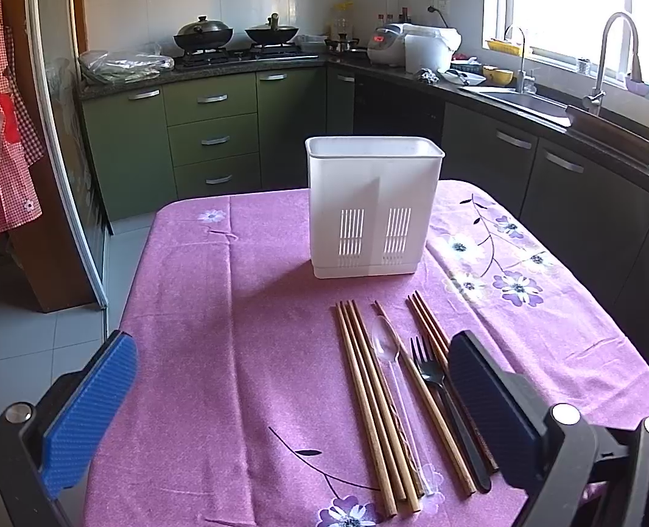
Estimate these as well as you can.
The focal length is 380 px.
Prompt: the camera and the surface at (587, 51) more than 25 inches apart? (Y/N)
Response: Y.

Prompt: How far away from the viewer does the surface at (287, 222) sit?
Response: It's 56.1 centimeters away.

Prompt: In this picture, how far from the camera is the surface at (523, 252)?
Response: Close to 51.0 centimeters.

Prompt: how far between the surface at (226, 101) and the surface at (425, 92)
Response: Close to 99.0 centimeters.

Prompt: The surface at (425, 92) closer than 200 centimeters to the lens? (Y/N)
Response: Y.

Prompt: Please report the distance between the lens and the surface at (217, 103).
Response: That's 167.7 centimeters.

